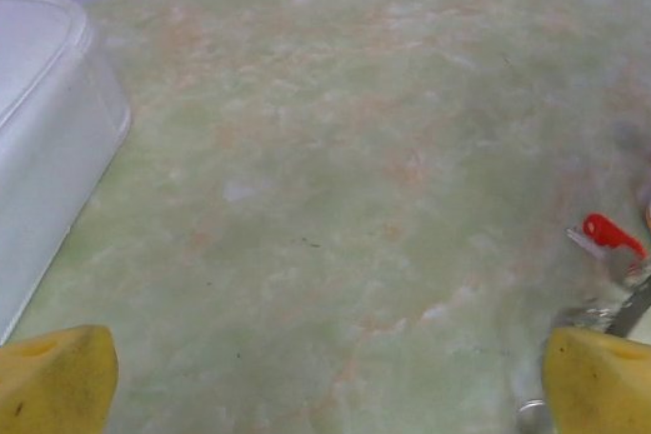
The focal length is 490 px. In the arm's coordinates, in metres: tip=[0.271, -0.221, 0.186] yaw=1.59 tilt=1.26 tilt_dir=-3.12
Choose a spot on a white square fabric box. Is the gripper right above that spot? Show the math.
White square fabric box: at (26, 114)
Going straight down, the gripper lands: below the image
Gap right in the image ≈ -0.165 m
Gap up in the image ≈ 0.155 m
Image right, in the arm's axes = (cos(yaw), sin(yaw)) = (cos(1.59), sin(1.59)) = (-0.019, 1.000)
Image up, in the arm's axes = (-sin(yaw), cos(yaw)) = (-1.000, -0.019)
Move = gap right × image right + gap up × image up = -0.165 × (-0.019, 1.000) + 0.155 × (-1.000, -0.019) = (-0.152, -0.168) m
Goal = tip + move = (0.271, -0.221) + (-0.152, -0.168) = (0.119, -0.389) m
Length of the move = √((-0.152)² + (-0.168)²) = 0.227 m
Lined up (within 0.02 m)? 0.227 ≥ 0.02, so no
